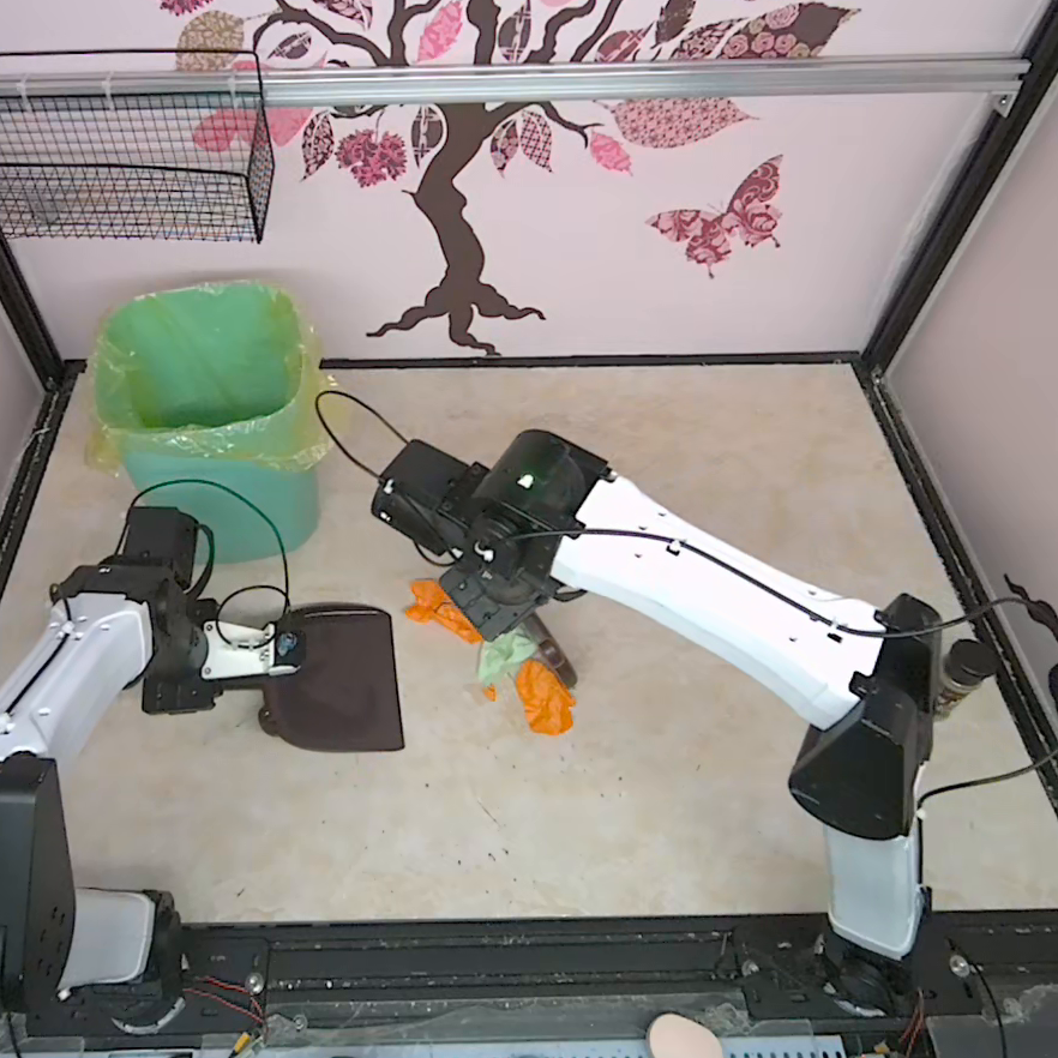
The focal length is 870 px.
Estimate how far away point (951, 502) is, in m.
1.14
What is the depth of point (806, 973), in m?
0.75
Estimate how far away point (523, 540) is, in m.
0.52
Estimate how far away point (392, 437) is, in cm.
115.2
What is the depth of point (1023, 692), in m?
0.98
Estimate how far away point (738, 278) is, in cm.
119.4
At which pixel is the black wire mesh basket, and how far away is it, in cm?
(110, 149), 96.4 cm
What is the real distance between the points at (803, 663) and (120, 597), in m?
0.45
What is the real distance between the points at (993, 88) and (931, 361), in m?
0.37
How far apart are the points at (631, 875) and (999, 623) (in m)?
0.56
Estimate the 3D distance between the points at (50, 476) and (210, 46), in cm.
56.2
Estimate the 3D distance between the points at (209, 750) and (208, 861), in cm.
10.5
